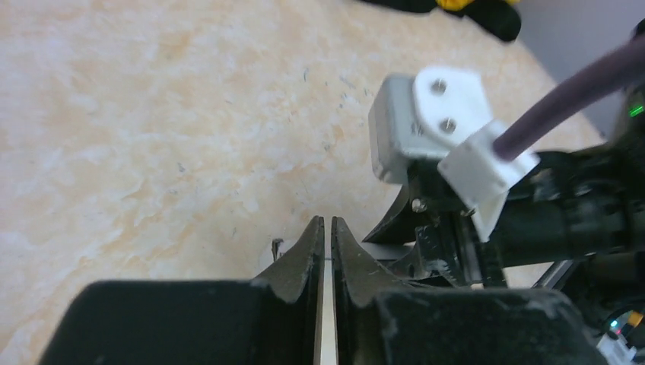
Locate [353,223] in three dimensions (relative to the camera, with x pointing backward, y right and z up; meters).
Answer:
(-0.349, 0.027, -0.043)

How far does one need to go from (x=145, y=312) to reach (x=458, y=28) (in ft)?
2.015

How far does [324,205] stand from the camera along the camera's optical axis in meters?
0.347

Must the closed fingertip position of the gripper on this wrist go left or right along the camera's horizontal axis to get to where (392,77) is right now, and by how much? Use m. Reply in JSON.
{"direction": "right", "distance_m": 0.026}

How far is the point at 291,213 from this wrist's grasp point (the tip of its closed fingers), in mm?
188

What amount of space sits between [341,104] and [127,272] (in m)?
0.283

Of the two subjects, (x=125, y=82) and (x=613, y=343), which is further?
(x=613, y=343)

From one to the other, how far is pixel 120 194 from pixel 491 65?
1.781 ft

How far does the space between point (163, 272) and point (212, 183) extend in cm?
9.0

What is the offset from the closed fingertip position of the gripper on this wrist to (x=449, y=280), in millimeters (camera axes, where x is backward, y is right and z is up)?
(-6, 58, -27)

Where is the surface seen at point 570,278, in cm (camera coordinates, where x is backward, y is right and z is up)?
(-39.9, 29.7, -11.8)

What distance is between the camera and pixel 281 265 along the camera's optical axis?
9.0 cm

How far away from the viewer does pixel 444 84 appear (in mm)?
128

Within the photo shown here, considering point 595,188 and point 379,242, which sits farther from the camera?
point 379,242

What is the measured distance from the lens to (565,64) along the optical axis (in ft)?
1.944

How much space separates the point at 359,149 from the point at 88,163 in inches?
10.61

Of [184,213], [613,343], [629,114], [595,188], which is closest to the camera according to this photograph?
[629,114]

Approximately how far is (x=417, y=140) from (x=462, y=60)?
18.13 inches

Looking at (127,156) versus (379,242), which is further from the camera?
(127,156)

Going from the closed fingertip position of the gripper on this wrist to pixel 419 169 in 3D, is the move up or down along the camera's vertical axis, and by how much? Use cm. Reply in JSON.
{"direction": "up", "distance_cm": 2.4}

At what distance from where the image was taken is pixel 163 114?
0.330m

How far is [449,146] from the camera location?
119mm

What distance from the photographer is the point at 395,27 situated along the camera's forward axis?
487mm

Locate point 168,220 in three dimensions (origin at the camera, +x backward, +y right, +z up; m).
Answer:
(-0.295, -0.144, -0.034)

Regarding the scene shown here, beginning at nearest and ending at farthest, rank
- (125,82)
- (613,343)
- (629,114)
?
(629,114) < (125,82) < (613,343)

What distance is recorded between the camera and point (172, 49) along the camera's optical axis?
361 mm

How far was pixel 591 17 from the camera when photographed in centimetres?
54.4
